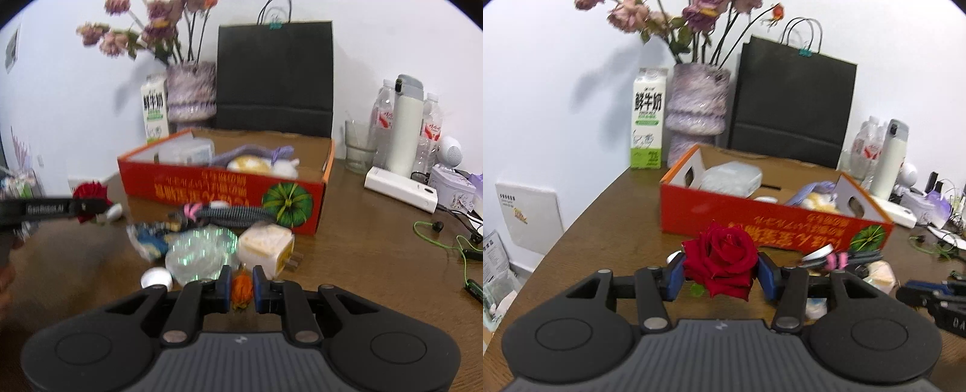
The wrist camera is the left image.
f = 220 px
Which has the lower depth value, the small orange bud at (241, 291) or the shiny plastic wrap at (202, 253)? small orange bud
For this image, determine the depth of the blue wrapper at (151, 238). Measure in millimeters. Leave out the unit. 213
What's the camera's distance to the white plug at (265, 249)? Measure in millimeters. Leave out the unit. 195
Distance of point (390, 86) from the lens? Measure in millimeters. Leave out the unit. 368
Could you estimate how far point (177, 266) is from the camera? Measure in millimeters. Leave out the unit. 188
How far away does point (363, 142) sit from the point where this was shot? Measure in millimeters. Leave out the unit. 397
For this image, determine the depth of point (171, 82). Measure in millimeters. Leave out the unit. 443
